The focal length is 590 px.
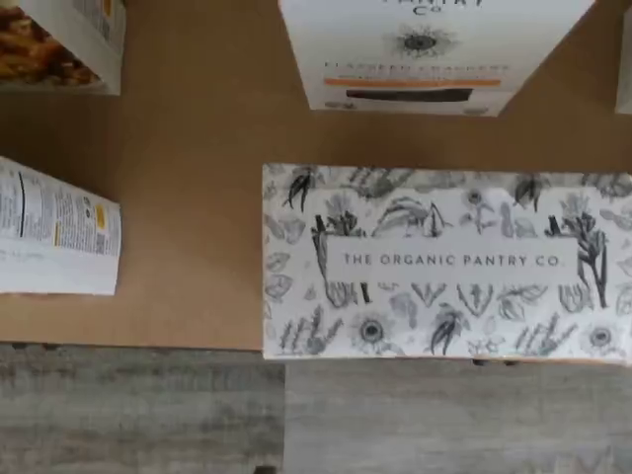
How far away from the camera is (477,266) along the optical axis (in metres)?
0.18

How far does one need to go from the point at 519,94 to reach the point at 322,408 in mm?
257

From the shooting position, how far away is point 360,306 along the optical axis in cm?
18.9

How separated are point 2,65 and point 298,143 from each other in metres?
0.17

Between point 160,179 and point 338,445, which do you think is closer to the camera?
point 160,179

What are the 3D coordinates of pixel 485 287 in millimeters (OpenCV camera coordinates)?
(50, 12, 185)

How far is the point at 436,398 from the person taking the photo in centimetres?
43.8

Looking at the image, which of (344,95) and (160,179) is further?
(160,179)

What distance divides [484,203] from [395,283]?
3.7cm

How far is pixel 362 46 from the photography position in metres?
0.27

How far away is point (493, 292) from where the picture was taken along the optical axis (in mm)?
185

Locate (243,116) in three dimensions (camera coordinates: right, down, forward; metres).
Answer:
(-0.052, -0.085, 0.384)

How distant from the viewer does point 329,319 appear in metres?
0.19

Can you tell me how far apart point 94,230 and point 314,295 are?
19.3cm

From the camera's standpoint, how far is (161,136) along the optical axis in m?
0.39

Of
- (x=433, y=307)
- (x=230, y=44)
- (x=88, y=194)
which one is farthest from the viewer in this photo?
(x=230, y=44)

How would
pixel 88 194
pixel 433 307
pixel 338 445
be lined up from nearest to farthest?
pixel 433 307 < pixel 88 194 < pixel 338 445

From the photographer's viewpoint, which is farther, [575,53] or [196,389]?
[196,389]

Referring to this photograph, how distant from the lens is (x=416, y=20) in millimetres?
244

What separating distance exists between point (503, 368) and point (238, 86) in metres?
0.27

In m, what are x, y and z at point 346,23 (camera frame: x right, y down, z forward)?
(0.009, -0.093, 0.248)

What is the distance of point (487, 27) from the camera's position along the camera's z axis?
9.84 inches

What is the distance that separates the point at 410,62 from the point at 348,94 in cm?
5.7
